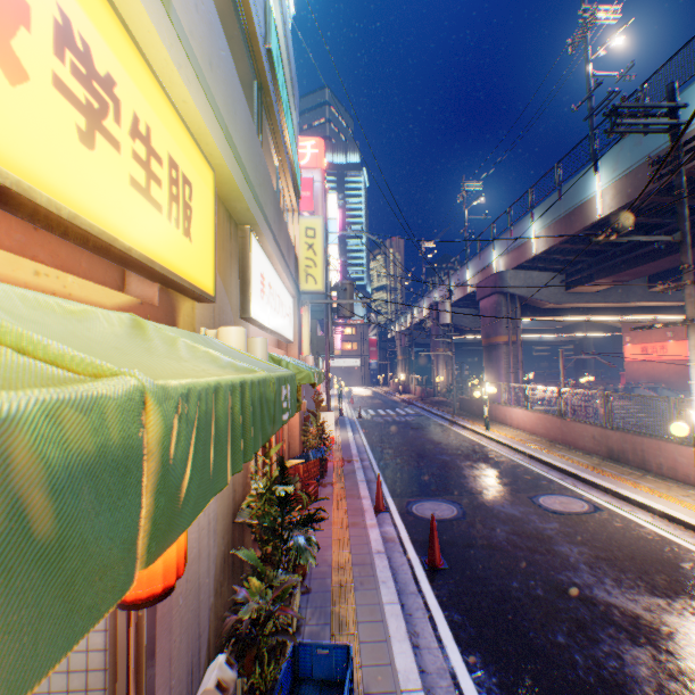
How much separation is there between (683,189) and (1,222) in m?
12.3

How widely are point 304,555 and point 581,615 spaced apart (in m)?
3.95

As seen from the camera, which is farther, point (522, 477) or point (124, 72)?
point (522, 477)

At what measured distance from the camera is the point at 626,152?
1381cm

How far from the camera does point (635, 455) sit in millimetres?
10927

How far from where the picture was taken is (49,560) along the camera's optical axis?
44 centimetres

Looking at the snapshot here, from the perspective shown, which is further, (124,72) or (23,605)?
(124,72)

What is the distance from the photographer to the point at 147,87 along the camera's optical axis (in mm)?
2414

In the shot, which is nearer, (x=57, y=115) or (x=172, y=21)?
(x=57, y=115)

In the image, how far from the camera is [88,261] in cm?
242

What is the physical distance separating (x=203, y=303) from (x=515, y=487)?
10001mm

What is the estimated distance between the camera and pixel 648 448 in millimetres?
10441

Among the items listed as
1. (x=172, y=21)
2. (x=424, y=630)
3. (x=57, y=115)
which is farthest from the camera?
(x=424, y=630)

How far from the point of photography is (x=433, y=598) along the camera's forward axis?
5.42 meters

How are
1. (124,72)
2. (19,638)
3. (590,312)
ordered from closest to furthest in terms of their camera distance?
(19,638) < (124,72) < (590,312)

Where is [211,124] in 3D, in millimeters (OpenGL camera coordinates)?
(-1243, 2029, -3313)

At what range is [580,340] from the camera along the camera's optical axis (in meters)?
61.1

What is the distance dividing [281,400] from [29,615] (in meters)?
1.92

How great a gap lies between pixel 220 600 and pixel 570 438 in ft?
46.0

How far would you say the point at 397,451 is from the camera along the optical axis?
593 inches

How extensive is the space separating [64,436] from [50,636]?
0.23 meters

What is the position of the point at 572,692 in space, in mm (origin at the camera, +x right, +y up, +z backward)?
(2363, -3618, -3819)

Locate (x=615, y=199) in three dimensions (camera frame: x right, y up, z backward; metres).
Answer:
(10.70, 5.90, -14.41)
